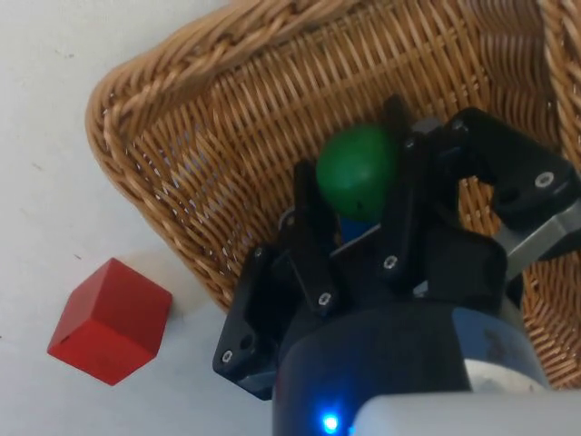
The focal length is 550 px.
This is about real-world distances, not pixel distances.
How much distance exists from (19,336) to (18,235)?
0.104m

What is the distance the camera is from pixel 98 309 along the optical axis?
32.3 centimetres

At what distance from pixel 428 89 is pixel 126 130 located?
0.135m

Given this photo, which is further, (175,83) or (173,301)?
(173,301)

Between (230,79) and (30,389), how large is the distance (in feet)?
1.100

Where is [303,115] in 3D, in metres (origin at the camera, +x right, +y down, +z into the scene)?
(0.005, -0.054, 0.264)

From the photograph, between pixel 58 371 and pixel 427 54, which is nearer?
pixel 427 54

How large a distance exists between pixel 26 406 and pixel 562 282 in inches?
16.71

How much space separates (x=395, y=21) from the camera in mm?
237

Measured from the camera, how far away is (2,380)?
44.5cm

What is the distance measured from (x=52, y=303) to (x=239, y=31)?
269 mm

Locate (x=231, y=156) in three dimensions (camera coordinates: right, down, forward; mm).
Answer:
(-31, -36, 282)

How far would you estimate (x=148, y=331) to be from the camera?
13.52 inches

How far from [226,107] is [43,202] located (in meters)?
0.136

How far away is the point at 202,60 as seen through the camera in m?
0.201

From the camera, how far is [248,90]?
0.259 m

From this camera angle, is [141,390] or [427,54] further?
[141,390]

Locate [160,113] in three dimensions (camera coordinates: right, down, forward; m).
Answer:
(-0.058, -0.050, 0.241)

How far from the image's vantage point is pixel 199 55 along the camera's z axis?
0.201 meters

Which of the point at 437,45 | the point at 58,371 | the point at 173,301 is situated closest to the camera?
the point at 437,45

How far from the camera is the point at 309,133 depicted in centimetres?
27.0

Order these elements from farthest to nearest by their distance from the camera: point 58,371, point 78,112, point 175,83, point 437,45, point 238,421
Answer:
point 238,421 → point 58,371 → point 78,112 → point 437,45 → point 175,83

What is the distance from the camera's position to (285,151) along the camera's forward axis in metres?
0.277
